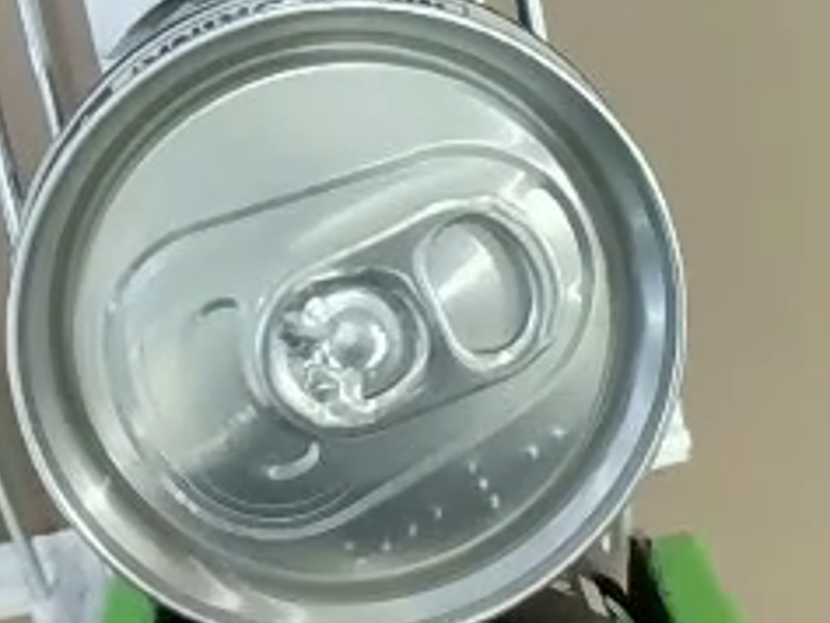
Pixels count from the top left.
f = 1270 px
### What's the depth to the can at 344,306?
10.2 cm

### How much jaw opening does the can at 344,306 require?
5.5 cm

